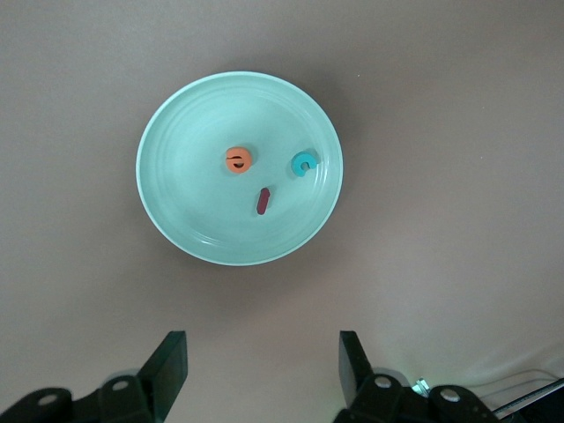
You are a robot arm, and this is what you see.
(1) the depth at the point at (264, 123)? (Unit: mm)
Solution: 332
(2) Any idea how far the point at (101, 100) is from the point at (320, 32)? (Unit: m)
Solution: 0.206
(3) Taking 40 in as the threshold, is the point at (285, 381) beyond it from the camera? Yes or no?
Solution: No.
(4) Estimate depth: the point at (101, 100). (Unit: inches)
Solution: 11.9
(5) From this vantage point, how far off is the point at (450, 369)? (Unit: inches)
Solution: 22.4
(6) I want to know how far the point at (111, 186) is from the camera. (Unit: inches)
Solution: 13.2
